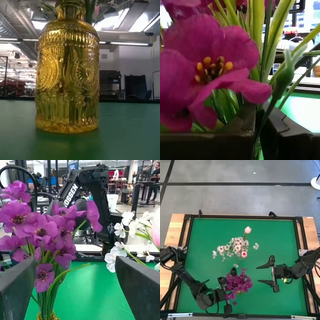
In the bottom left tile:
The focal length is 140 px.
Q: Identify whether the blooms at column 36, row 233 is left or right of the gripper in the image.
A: Left
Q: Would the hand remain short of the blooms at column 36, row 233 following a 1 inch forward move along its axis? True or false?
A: True
